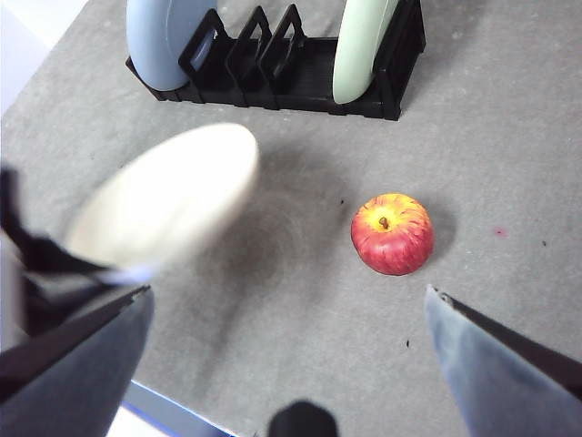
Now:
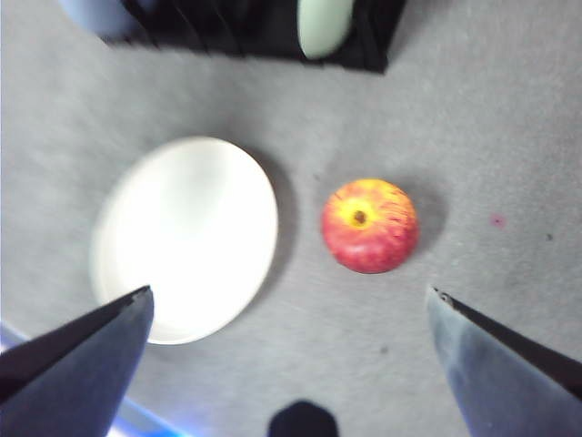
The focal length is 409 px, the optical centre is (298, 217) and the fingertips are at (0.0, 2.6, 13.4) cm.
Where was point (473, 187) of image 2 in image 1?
[477, 205]
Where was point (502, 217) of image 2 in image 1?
[503, 228]
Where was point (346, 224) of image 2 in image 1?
[373, 228]
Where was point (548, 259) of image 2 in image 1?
[544, 261]
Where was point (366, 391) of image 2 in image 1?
[392, 380]
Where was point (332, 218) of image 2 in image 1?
[361, 223]
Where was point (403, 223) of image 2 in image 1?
[421, 225]
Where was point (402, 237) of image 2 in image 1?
[420, 237]
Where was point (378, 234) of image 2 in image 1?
[400, 234]
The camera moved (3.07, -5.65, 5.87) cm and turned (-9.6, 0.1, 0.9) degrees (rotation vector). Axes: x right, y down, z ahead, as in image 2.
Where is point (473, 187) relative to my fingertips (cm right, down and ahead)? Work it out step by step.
In image 1: (477, 205)
Lens distortion: small
Without the rotation = (477, 205) rotated by (9.6, -0.1, -0.9) degrees = (479, 133)
Parallax in y = 133 - 187 = -54 px
Pixels from centre = 133 - 217 = -84 px
Depth = (focal length * move down - pixels from centre * move ahead) / parallax = (409 * (-5.65) - (-84) * 5.87) / (-54) = (-2310.85 - (-493.08)) / (-54) = -1817.77 / (-54) = 33.7 cm
Right of the camera = (x - centre x) * depth / focal length = (473 - 298) * 33.7 / 409 = 14.4 cm
Down from the camera = (y - centre y) * depth / focal length = (187 - 217) * 33.7 / 409 = -2.5 cm
Offset = (right, down, depth) - fingertips = (14.4, -2.5, 33.7) - (0.0, 2.6, 13.4) = (14.4, -5.1, 20.3) cm
Between the fingers? no
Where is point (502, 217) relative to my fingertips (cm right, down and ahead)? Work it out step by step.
In image 1: (503, 228)
Lens distortion: small
Without the rotation = (503, 228) rotated by (9.6, -0.1, -0.9) degrees = (504, 156)
Parallax in y = 156 - 217 = -61 px
Pixels from centre = 156 - 217 = -61 px
Depth = (focal length * move down - pixels from centre * move ahead) / parallax = (409 * (-5.65) - (-61) * 5.87) / (-61) = (-2310.85 - (-358.07)) / (-61) = -1952.78 / (-61) = 32.0 cm
Right of the camera ~ 15.8 cm
Down from the camera ~ 0.0 cm
Offset = (right, down, depth) - fingertips = (15.8, 0.0, 32.0) - (0.0, 2.6, 13.4) = (15.8, -2.6, 18.6) cm
Between the fingers? no
